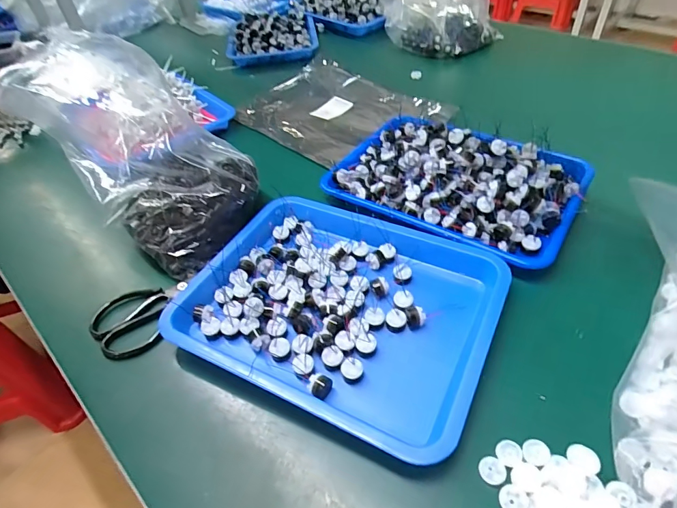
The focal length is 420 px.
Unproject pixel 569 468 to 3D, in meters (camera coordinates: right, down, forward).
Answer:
(0.190, 0.176, 0.348)

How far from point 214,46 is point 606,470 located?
50.26 inches

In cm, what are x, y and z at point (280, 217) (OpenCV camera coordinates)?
(-8.3, -5.2, 59.9)

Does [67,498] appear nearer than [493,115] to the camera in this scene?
No

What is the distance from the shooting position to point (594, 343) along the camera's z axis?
0.438 m

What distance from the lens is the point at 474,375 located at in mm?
390

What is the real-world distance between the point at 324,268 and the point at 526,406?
0.262 m

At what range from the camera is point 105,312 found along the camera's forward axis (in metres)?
0.506

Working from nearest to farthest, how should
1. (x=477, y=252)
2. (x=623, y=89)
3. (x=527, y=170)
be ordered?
(x=477, y=252)
(x=527, y=170)
(x=623, y=89)

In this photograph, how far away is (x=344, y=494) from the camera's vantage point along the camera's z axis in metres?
0.357

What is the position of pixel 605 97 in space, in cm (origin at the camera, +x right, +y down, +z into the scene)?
(64.5, -37.7, 102.3)

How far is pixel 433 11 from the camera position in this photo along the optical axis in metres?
1.002

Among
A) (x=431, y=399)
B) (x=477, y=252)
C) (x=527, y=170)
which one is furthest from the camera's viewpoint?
(x=527, y=170)

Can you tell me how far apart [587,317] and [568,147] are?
2.556 feet

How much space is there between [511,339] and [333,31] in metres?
1.046

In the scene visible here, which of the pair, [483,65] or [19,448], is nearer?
[483,65]

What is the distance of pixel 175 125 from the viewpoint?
82.5cm

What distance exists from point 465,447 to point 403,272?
199 mm

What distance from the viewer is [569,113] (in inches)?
41.36

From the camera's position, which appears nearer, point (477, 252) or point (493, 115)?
point (477, 252)

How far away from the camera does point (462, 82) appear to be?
3.383ft

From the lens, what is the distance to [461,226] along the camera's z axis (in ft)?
1.758

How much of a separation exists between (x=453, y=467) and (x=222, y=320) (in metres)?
0.278
